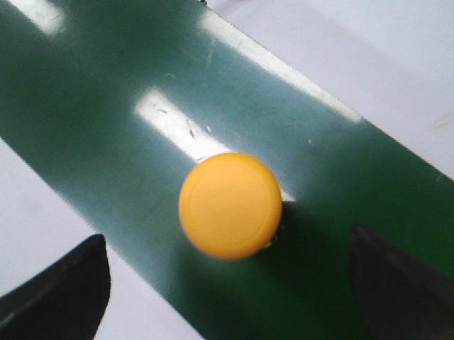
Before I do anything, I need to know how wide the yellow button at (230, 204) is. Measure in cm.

3.8 cm

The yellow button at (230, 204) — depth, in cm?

12.3 cm

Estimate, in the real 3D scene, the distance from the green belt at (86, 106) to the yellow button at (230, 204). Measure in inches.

5.6 in

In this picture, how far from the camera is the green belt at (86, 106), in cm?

22.2 cm

